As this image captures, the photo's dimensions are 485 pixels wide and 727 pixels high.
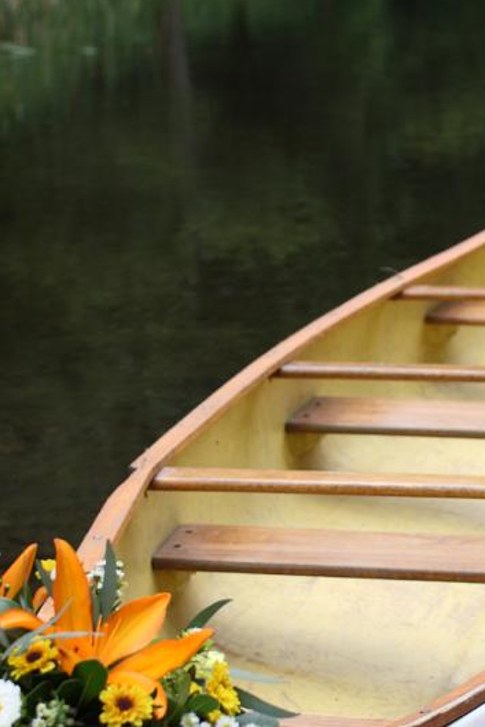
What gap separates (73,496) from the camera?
456cm

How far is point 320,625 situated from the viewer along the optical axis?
10.8 ft

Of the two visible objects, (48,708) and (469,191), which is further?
(469,191)

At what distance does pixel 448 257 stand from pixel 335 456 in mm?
947

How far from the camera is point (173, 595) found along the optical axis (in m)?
3.08

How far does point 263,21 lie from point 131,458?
10.5 meters

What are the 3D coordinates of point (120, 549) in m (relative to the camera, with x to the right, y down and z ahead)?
(-0.18, 0.28, 2.84)

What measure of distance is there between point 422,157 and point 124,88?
278cm

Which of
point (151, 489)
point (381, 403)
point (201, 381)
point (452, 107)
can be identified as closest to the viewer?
point (151, 489)

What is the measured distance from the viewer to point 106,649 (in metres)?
1.90

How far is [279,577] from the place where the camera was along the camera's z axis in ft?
11.1

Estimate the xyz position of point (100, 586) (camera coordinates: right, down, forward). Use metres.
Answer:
(-0.16, 0.25, 2.08)

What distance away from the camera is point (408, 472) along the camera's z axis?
4.07m

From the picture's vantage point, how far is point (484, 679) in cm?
229

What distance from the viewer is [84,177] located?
8.96m

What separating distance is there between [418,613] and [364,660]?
247mm

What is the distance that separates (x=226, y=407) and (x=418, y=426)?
0.51 m

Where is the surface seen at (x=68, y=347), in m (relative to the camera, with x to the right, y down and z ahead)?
(-0.55, -0.05, 6.02)

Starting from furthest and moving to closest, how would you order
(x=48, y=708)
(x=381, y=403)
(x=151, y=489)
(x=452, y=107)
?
(x=452, y=107), (x=381, y=403), (x=151, y=489), (x=48, y=708)

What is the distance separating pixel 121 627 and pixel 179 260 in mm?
5357

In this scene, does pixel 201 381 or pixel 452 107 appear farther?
pixel 452 107

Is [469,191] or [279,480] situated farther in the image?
[469,191]

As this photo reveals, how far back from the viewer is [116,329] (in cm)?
622
